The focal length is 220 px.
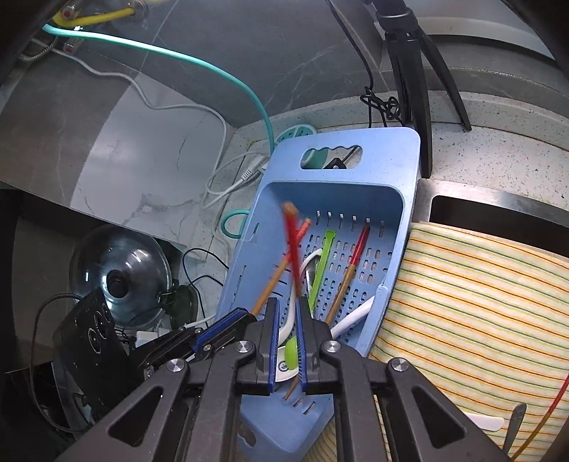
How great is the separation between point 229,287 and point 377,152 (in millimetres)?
215

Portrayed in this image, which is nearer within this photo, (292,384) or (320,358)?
(320,358)

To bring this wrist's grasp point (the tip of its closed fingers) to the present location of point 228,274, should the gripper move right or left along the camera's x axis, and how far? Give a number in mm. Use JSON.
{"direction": "left", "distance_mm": 69}

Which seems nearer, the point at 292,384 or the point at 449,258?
the point at 449,258

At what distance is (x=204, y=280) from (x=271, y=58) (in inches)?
16.72

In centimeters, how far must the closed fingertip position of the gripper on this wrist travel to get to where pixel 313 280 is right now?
13.6

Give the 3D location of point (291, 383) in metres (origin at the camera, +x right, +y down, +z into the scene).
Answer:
(0.007, 0.173, 0.239)

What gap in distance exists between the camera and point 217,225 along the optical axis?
0.458 metres

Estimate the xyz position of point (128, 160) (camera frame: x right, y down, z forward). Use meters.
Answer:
(-0.291, -0.159, 0.306)

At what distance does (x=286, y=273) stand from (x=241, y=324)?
13.2cm

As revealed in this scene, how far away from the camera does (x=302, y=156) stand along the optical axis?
0.228m

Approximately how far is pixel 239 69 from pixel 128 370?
403mm

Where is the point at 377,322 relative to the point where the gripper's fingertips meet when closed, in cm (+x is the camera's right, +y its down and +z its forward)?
(6.1, 1.5, 0.6)

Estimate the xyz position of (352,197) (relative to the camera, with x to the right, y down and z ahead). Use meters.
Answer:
(0.065, -0.048, 0.203)

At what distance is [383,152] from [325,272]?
0.494ft

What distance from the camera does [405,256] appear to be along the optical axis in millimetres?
173

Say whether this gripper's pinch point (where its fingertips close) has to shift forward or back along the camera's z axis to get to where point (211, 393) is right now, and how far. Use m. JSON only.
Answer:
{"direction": "back", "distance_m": 0.076}

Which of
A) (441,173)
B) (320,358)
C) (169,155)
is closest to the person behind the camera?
(320,358)

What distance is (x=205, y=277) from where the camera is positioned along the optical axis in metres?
0.442

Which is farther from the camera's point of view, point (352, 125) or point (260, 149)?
point (260, 149)

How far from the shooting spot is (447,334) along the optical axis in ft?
0.440

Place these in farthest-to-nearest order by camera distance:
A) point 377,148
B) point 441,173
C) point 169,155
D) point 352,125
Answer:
point 169,155 > point 352,125 > point 441,173 > point 377,148

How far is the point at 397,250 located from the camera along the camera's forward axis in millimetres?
139

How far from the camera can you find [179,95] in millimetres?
333

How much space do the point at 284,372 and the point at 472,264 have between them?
231 millimetres

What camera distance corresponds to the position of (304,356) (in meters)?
0.075

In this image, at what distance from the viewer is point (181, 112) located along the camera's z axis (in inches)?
13.83
